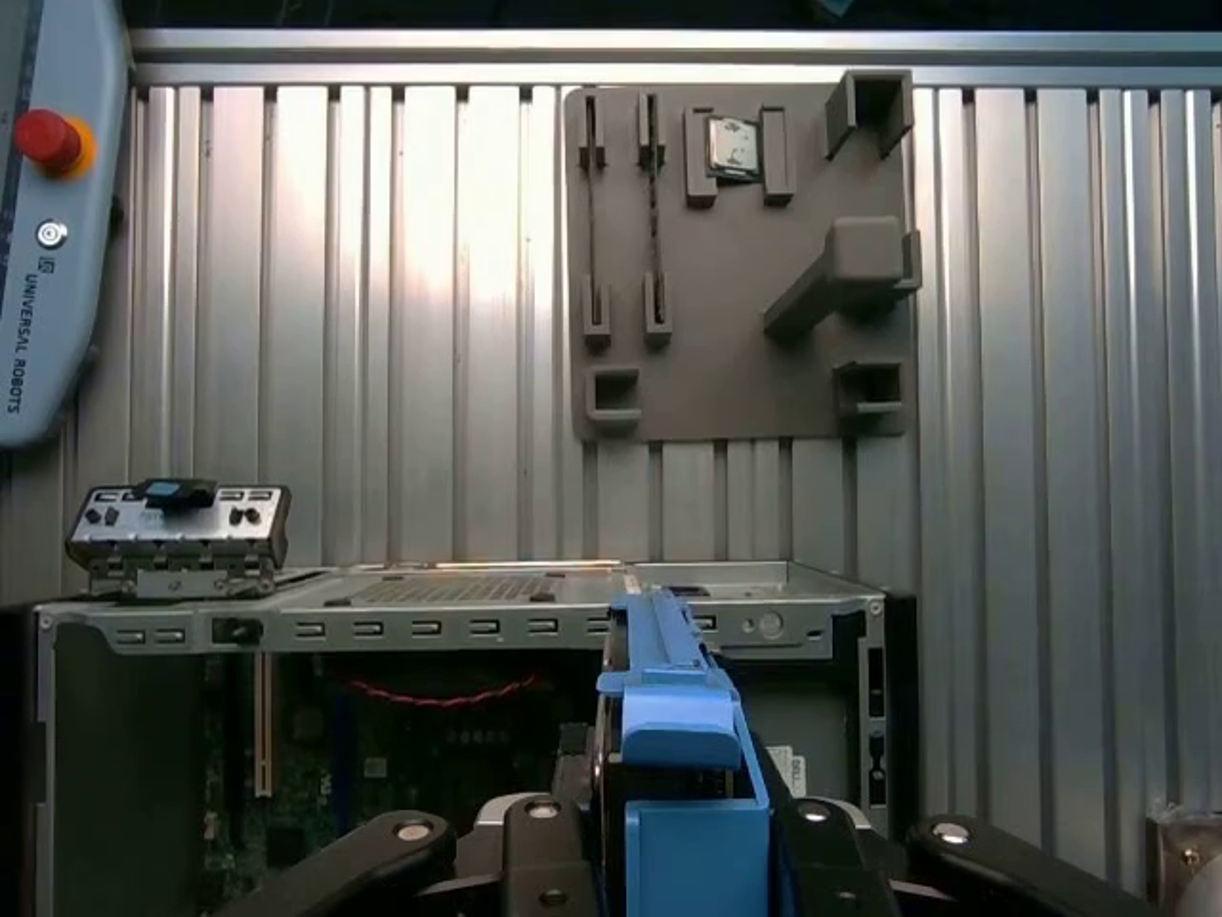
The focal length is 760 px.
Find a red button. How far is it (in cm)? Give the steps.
Pixel: (48, 142)
Edges: (36, 163), (60, 115)
Size in pixels = √((60 - 36)² + (163 - 115)²) = 54 px
Real size ≈ 3.0 cm
Depth = focal length · real size / size in pixels = 760 · 3.0 / 54 = 42.2 cm
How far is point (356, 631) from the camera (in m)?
0.284
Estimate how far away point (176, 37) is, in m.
0.465
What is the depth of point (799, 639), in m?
0.286
